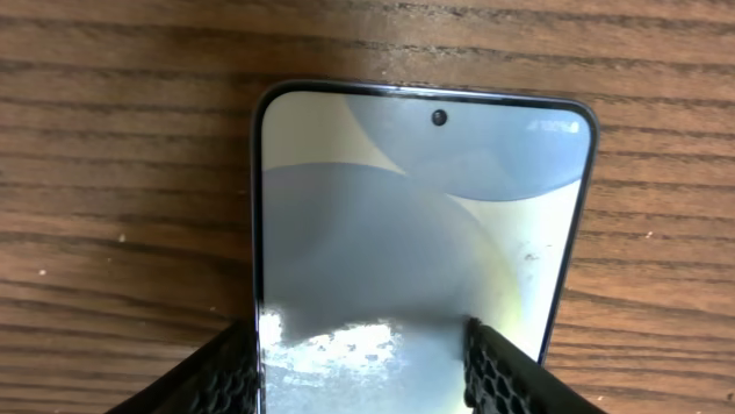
Which is closest to the camera between the surface at (546, 243) and the surface at (303, 40)?
Answer: surface at (303, 40)
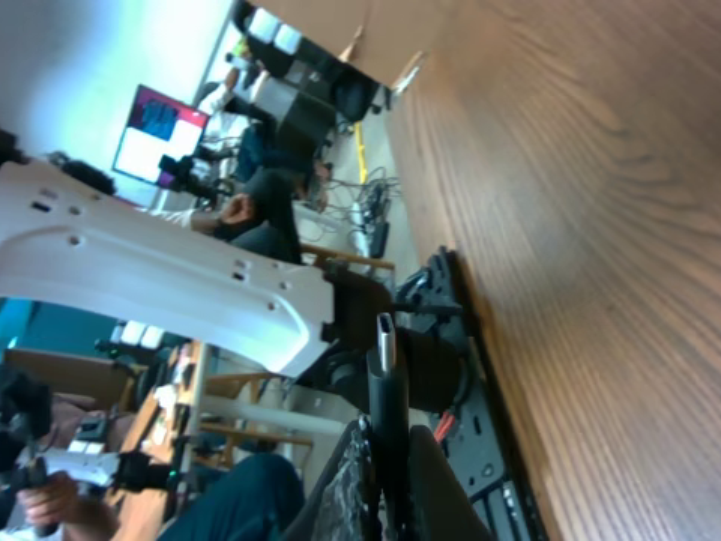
Which is closest to the camera between the surface at (14, 292) and the surface at (661, 39)?
Answer: surface at (14, 292)
